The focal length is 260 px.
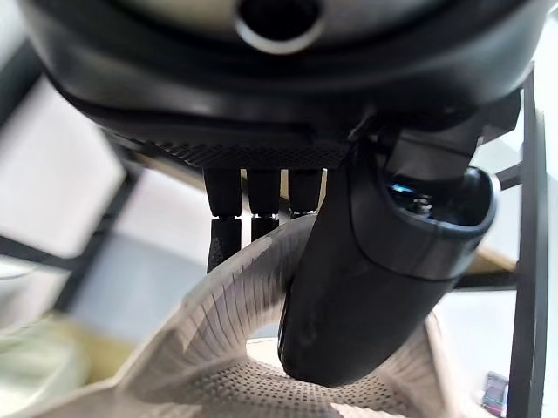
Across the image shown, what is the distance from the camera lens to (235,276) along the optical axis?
8.1 cm

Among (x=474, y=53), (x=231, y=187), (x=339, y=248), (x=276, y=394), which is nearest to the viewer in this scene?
(x=474, y=53)

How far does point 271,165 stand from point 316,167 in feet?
0.049

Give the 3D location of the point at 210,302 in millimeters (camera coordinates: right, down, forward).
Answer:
(-25, 25, 80)

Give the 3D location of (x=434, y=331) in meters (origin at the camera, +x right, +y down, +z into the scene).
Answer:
(0.041, 0.032, 0.076)

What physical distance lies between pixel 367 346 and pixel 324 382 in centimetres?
2.4

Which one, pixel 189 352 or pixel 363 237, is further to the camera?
pixel 189 352

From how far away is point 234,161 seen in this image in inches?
3.36

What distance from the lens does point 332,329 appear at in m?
0.071

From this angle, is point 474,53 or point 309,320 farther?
point 309,320

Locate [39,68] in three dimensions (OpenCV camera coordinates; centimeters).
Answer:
(-25.2, -15.0, 25.6)

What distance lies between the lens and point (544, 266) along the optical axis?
34.4 cm

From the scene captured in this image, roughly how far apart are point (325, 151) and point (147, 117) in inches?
1.59

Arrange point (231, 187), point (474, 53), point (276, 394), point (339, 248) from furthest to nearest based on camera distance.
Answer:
point (231, 187) > point (276, 394) > point (339, 248) > point (474, 53)

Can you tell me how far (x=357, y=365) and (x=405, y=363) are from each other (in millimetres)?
17

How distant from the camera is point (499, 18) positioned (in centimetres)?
3.7

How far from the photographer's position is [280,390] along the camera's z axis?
8.3 cm

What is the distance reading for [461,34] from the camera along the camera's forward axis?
0.039 m

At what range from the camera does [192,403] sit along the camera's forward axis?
0.246 ft

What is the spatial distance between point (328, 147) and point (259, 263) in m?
0.041

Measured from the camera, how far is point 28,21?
0.039m

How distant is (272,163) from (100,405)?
8.2 cm

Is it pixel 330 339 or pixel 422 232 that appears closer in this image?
pixel 422 232
